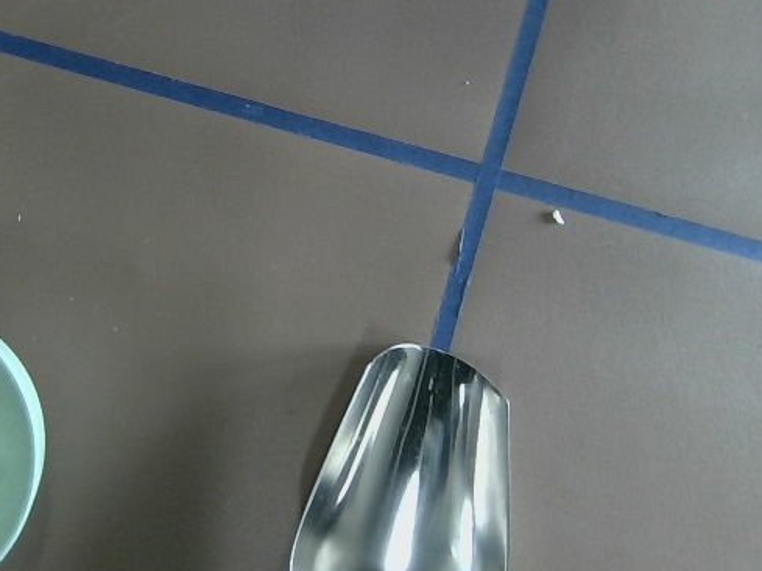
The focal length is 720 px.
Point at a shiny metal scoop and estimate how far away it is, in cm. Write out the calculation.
Pixel: (401, 539)
Endpoints: (313, 489), (508, 489)
Size in the image = 508 − 313 = 195 px
Physical size ≈ 9.6 cm
Distance = focal length × physical size ÷ size in the image = 720 × 9.6 ÷ 195 = 35.4 cm
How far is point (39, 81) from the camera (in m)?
0.350
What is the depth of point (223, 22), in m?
0.352
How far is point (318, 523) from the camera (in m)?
0.335
